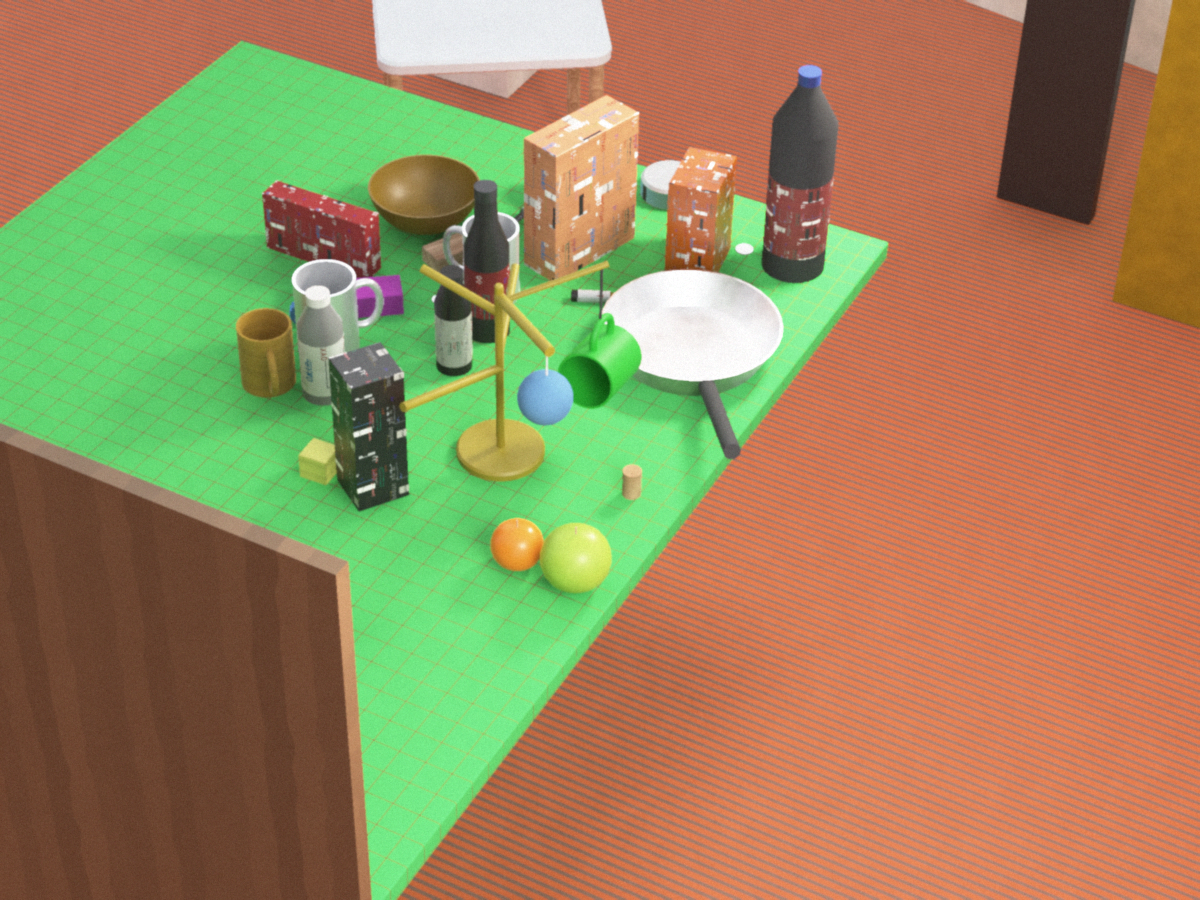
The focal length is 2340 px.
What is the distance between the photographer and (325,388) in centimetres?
299.3

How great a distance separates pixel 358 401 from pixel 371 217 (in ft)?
1.624

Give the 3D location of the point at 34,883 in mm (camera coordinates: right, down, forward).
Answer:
(-637, 489, 2643)

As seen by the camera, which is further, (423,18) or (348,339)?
(423,18)

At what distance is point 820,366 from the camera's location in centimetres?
441.6

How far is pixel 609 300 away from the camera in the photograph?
311.9cm

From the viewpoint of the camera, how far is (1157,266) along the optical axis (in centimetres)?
448.8

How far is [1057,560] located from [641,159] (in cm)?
140.4

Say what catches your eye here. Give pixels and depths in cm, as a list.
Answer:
- box [321, 228]: 319.6 cm

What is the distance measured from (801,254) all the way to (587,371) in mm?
437

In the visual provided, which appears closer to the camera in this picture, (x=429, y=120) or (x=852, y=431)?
(x=429, y=120)

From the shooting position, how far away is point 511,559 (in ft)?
9.019

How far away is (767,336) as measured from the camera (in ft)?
10.192

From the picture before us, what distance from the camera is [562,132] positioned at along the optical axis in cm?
312.9

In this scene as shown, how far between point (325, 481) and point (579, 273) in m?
0.414

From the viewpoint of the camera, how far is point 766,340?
3.104 meters

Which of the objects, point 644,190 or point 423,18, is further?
point 423,18

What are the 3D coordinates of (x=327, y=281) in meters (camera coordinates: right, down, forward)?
(-0.358, -0.221, 3.080)
